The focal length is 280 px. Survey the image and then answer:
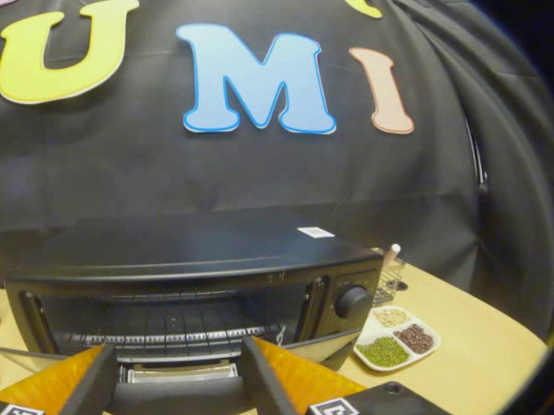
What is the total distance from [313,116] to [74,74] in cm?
53.0

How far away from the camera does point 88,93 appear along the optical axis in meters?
0.41

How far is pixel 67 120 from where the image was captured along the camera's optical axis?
0.39 m

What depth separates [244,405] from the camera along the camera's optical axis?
0.13m

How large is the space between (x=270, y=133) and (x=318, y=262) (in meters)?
0.42

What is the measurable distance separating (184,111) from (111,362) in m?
0.51

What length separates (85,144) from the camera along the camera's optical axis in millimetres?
417

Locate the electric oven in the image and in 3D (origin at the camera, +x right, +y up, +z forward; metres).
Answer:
(187, 289), at (-0.063, -0.069, 0.187)

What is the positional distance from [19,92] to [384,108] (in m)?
0.91

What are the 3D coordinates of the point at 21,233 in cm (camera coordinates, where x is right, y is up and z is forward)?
(-50.3, -5.4, 37.0)

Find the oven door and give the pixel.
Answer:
[179,398]

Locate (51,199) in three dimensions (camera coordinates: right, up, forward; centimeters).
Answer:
(-42.5, 2.6, 39.6)

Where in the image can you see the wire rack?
[170, 330]

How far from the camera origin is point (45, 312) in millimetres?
158

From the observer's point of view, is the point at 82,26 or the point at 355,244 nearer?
the point at 355,244

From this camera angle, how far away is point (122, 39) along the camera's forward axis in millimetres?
417

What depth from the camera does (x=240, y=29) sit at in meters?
0.54

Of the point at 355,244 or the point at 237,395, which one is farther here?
the point at 355,244

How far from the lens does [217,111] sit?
52.5 cm

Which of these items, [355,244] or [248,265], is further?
[355,244]
